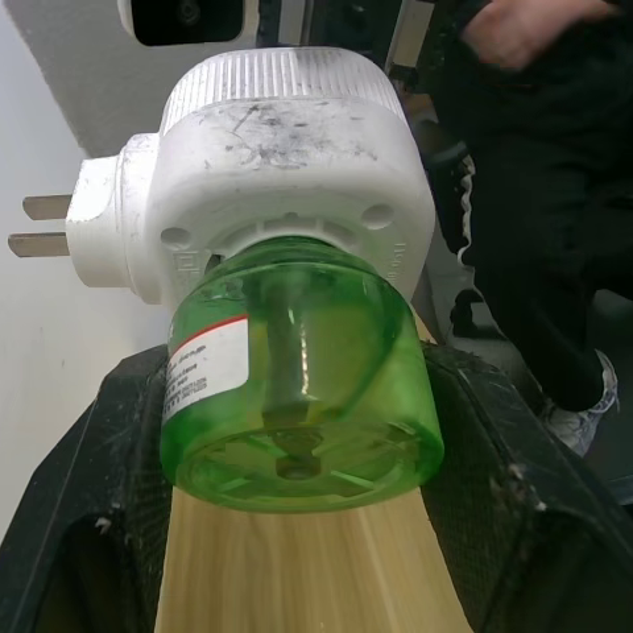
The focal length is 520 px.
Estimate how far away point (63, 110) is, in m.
0.655
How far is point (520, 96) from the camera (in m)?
0.835
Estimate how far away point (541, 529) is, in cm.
5.7
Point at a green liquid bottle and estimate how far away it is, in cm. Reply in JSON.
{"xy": [301, 402], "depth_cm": 6.3}
